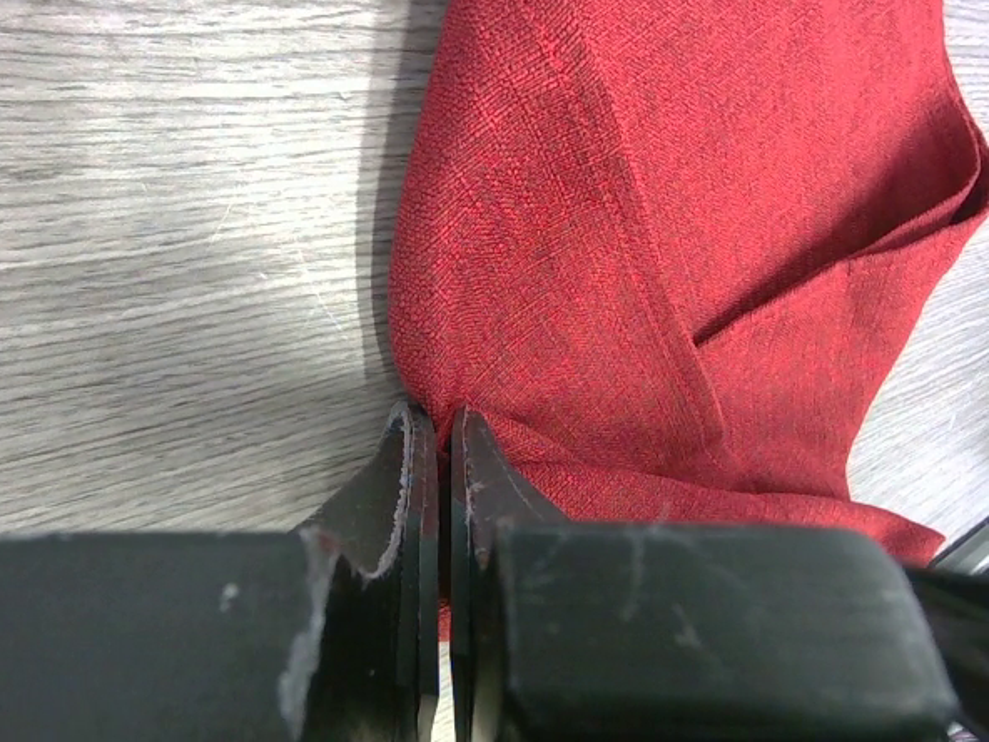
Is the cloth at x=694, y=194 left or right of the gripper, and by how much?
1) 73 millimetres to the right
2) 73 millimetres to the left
1
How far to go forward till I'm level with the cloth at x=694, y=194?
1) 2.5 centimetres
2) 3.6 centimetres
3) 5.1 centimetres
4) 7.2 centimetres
4
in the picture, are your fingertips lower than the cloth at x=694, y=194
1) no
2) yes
2
